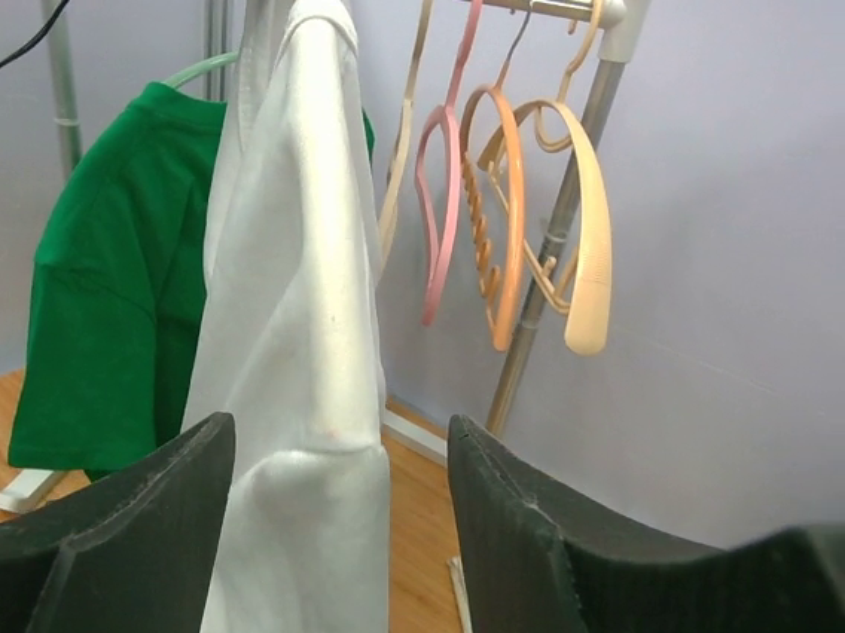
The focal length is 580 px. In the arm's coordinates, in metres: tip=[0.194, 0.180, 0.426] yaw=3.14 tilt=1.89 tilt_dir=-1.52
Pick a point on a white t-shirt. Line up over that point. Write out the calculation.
White t-shirt: pixel (295, 632)
Going straight down, the gripper lands at: (339, 429)
Error right in the picture ~ -0.004 m
Error up in the picture ~ -0.026 m
Picture right, in the arm's axes = (cos(yaw), sin(yaw)) = (cos(3.14), sin(3.14)) = (-1.000, 0.002)
Picture up, in the arm's axes = (-sin(yaw), cos(yaw)) = (-0.002, -1.000)
Move = error right * picture right + error up * picture up = -0.004 * (-1.000, 0.002) + (-0.026) * (-0.002, -1.000) = (0.004, 0.026) m
Target = tip + move = (0.194, 0.180) + (0.004, 0.026) = (0.198, 0.206) m
Distance to move = sqrt(0.004**2 + 0.026**2) = 0.026 m
Lined up before moving (within 0.02 m)? 0.026 >= 0.02, so no
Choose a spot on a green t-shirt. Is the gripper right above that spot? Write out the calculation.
Green t-shirt: pixel (119, 293)
Going straight down, the gripper lands at: (339, 429)
Error right in the picture ~ -0.163 m
Error up in the picture ~ 0.286 m
Picture right, in the arm's axes = (cos(yaw), sin(yaw)) = (cos(3.14), sin(3.14)) = (-1.000, 0.002)
Picture up, in the arm's axes = (-sin(yaw), cos(yaw)) = (-0.002, -1.000)
Move = error right * picture right + error up * picture up = -0.163 * (-1.000, 0.002) + 0.286 * (-0.002, -1.000) = (0.162, -0.286) m
Target = tip + move = (0.194, 0.180) + (0.162, -0.286) = (0.356, -0.106) m
Distance to move = sqrt(0.162**2 + (-0.286)**2) = 0.329 m
Lined up (within 0.02 m)? 0.329 >= 0.02, so no
